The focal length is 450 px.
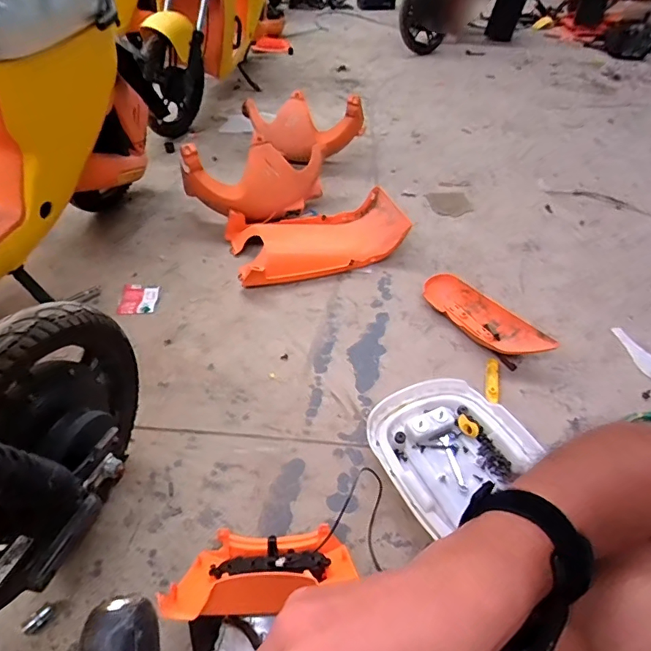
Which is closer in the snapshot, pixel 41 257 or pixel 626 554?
pixel 626 554

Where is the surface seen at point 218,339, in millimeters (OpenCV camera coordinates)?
(-243, 31, 1032)

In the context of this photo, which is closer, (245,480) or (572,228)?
(245,480)

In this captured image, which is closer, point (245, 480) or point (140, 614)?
point (140, 614)

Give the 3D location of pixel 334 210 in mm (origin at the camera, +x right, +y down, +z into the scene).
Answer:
(31, -395, 1557)

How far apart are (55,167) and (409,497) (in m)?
1.000

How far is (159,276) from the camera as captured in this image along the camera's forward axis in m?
1.185

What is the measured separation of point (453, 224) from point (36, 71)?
1.174 meters

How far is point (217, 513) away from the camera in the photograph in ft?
2.459

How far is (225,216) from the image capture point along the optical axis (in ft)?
4.415

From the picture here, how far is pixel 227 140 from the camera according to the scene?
1.874 m

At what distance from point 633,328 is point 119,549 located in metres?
1.238

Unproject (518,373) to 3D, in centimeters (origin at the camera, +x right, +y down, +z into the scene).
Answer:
(42.0, 10.4, 99.0)

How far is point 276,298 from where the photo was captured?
1144mm

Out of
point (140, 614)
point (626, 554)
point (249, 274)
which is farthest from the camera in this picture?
point (249, 274)

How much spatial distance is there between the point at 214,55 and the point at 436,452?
1.826 metres

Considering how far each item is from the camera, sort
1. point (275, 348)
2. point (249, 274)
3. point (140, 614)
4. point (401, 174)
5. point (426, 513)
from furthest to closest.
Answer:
point (401, 174)
point (249, 274)
point (275, 348)
point (426, 513)
point (140, 614)

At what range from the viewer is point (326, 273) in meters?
1.207

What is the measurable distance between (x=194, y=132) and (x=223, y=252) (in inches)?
39.42

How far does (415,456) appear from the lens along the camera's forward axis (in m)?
0.815

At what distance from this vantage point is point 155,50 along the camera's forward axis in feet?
5.321

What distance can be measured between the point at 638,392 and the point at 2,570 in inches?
44.21

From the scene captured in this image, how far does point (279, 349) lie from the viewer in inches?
40.05
